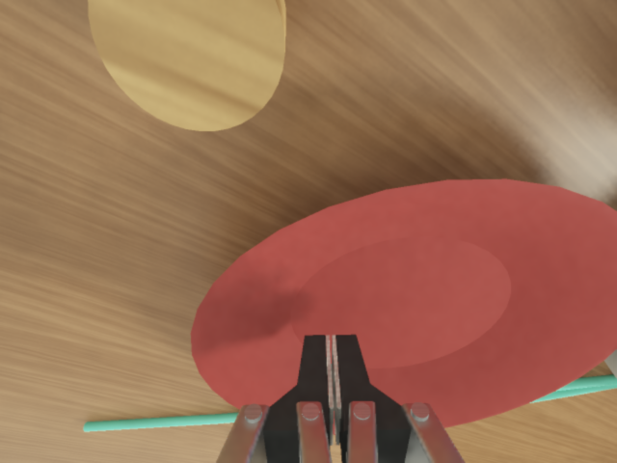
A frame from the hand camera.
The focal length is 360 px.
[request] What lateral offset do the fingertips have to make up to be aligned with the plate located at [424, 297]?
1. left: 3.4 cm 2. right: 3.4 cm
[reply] 2.
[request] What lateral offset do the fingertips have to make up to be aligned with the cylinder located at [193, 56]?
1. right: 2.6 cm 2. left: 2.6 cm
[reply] 2.
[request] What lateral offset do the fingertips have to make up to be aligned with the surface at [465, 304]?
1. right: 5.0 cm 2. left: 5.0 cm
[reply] 1.
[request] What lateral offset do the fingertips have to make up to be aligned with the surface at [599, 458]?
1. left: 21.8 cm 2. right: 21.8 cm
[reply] 2.
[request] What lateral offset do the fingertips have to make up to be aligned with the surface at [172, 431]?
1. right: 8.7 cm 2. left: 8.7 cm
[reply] 2.
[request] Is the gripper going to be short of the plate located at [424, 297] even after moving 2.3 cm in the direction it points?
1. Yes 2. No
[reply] 2.
